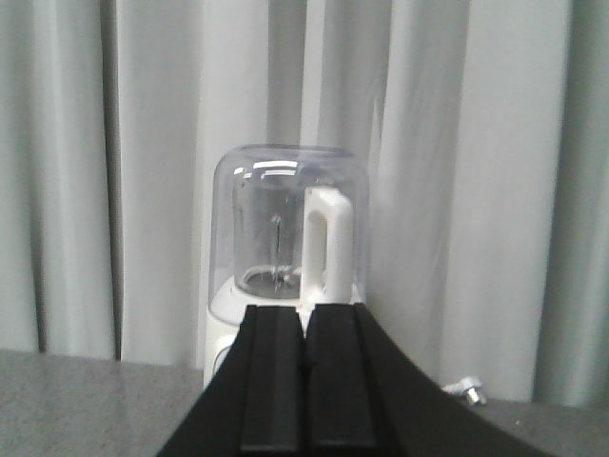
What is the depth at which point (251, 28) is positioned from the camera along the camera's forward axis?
64.7cm

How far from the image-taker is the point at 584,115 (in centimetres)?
63.9

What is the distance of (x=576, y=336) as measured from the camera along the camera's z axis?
684mm

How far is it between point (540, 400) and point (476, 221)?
285 mm

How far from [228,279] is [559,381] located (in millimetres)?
507

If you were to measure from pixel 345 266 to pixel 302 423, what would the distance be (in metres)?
0.465

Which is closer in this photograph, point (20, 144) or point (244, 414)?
point (244, 414)

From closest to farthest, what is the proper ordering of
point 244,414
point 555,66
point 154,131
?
point 244,414
point 555,66
point 154,131

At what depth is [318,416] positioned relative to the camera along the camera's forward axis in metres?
0.074

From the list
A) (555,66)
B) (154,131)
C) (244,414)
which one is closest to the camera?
(244,414)

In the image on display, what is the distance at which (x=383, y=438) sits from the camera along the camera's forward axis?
6.8 centimetres

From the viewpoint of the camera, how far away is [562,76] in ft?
2.047

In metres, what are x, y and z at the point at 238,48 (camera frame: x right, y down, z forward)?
(-0.092, -0.227, 0.651)

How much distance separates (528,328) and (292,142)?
43.1 cm

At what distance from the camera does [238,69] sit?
0.656m

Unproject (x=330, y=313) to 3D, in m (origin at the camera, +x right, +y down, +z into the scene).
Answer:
(0.006, 0.022, 0.105)

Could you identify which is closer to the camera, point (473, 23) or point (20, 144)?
point (473, 23)

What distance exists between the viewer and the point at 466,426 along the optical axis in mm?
68

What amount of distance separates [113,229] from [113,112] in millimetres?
179

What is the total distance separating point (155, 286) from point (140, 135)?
231 millimetres

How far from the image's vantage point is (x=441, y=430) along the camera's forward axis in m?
0.067

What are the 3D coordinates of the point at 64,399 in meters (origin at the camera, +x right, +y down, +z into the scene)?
(-0.336, 0.261, 0.662)

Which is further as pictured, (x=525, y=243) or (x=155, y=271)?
(x=155, y=271)
